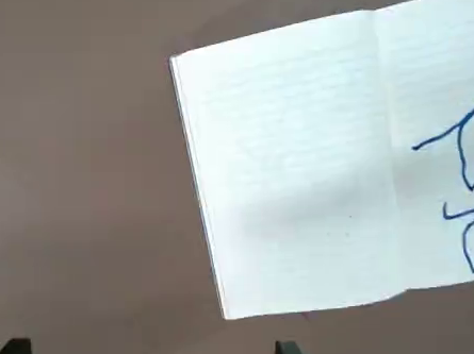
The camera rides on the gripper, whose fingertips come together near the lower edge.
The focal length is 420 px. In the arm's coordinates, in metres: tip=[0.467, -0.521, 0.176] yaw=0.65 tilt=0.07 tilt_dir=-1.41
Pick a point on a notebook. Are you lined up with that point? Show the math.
Notebook: pixel (352, 136)
Going straight down, the gripper lands at: (177, 234)
Gap right in the picture ≈ 0.128 m
Gap up in the picture ≈ 0.076 m
Picture right, in the arm's axes = (cos(yaw), sin(yaw)) = (cos(0.65), sin(0.65)) = (0.796, 0.605)
Picture up, in the arm's axes = (-sin(yaw), cos(yaw)) = (-0.605, 0.796)
Move = gap right × picture right + gap up × picture up = 0.128 × (0.796, 0.605) + 0.076 × (-0.605, 0.796) = (0.056, 0.138) m
New position = tip + move = (0.467, -0.521) + (0.056, 0.138) = (0.523, -0.383) m
Distance to move = √(0.056² + 0.138²) = 0.149 m
Lined up (within 0.02 m)? 0.149 ≥ 0.02, so no
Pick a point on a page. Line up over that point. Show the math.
Page: pixel (283, 105)
Going straight down, the gripper lands at: (177, 234)
Gap right in the picture ≈ 0.078 m
Gap up in the picture ≈ 0.099 m
Picture right, in the arm's axes = (cos(yaw), sin(yaw)) = (cos(0.65), sin(0.65)) = (0.796, 0.605)
Picture up, in the arm's axes = (-sin(yaw), cos(yaw)) = (-0.605, 0.796)
Move = gap right × picture right + gap up × picture up = 0.078 × (0.796, 0.605) + 0.099 × (-0.605, 0.796) = (0.002, 0.126) m
New position = tip + move = (0.467, -0.521) + (0.002, 0.126) = (0.469, -0.395) m
Distance to move = √(0.002² + 0.126²) = 0.126 m
Lined up before moving (within 0.02 m)? 0.126 ≥ 0.02, so no
